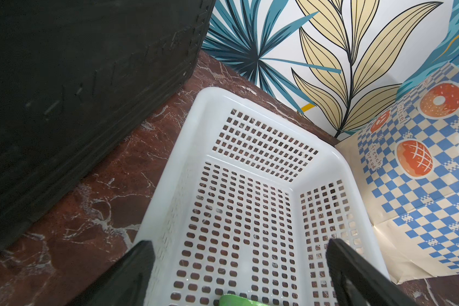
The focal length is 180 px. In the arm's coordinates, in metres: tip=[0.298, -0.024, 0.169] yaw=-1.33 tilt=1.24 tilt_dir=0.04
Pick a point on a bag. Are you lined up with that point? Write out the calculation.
Bag: at (431, 184)
Going straight down, the gripper lands at: (168, 280)
Offset right in the picture ~ 0.287 m
Offset up in the picture ~ 0.099 m
Picture right, in the arm's axes = (cos(yaw), sin(yaw)) = (cos(-1.33), sin(-1.33)) = (0.238, -0.971)
Picture up, in the arm's axes = (-sin(yaw), cos(yaw)) = (0.971, 0.238)
Move = offset right * picture right + offset up * picture up = 0.287 * (0.238, -0.971) + 0.099 * (0.971, 0.238) = (0.164, -0.255) m
New position = tip + move = (0.298, -0.024) + (0.164, -0.255) = (0.462, -0.279) m
Distance to move = sqrt(0.164**2 + (-0.255)**2) = 0.303 m
Lined up (within 0.02 m)? 0.303 >= 0.02, so no
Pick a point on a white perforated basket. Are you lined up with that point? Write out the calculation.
White perforated basket: at (176, 164)
Going straight down, the gripper lands at: (168, 280)
Offset right in the picture ~ -0.034 m, after correcting for the viewing angle (in raw pixels, the point is right of the landing spot)
Offset up in the picture ~ 0.068 m
Picture right, in the arm's axes = (cos(yaw), sin(yaw)) = (cos(-1.33), sin(-1.33)) = (0.238, -0.971)
Picture up, in the arm's axes = (-sin(yaw), cos(yaw)) = (0.971, 0.238)
Move = offset right * picture right + offset up * picture up = -0.034 * (0.238, -0.971) + 0.068 * (0.971, 0.238) = (0.058, 0.049) m
New position = tip + move = (0.298, -0.024) + (0.058, 0.049) = (0.356, 0.025) m
Distance to move = sqrt(0.058**2 + 0.049**2) = 0.076 m
Lined up (within 0.02 m)? 0.076 >= 0.02, so no
